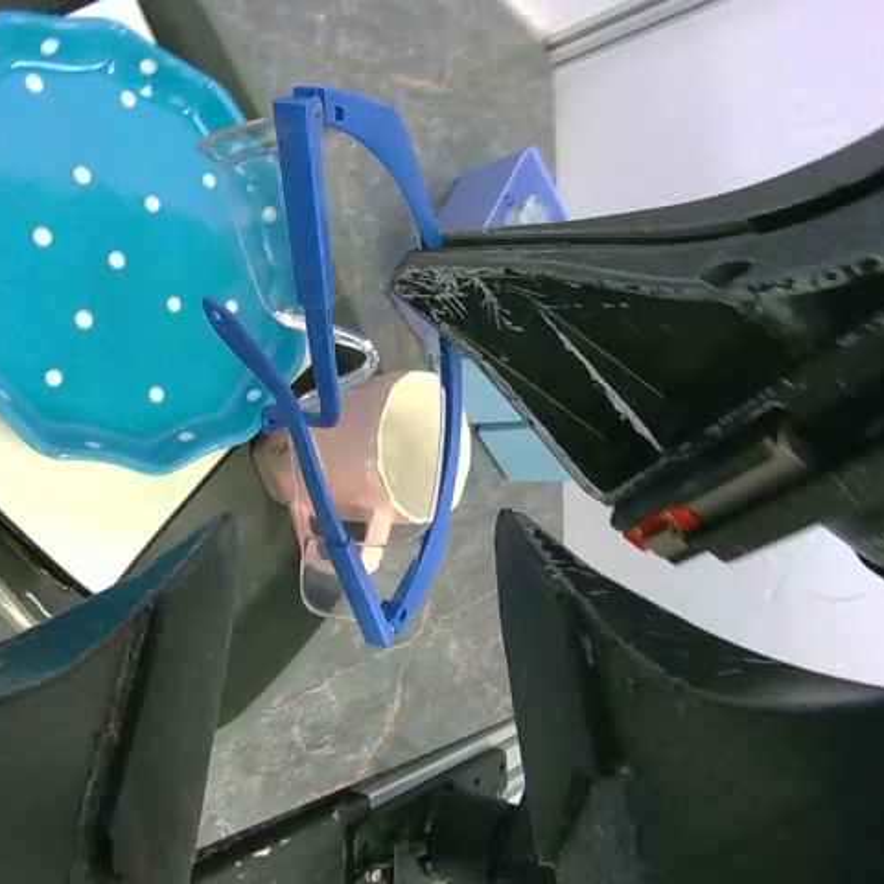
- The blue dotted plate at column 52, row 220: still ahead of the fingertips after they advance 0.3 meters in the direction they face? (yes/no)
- No.
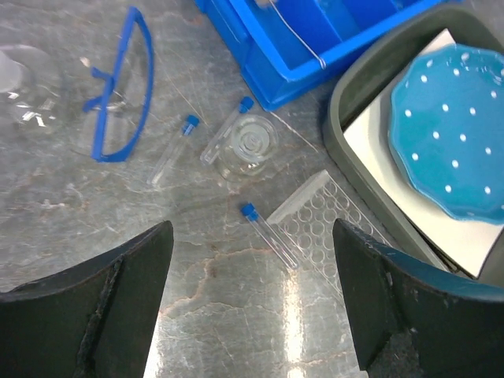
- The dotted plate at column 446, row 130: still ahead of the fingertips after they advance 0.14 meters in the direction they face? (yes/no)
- Yes.
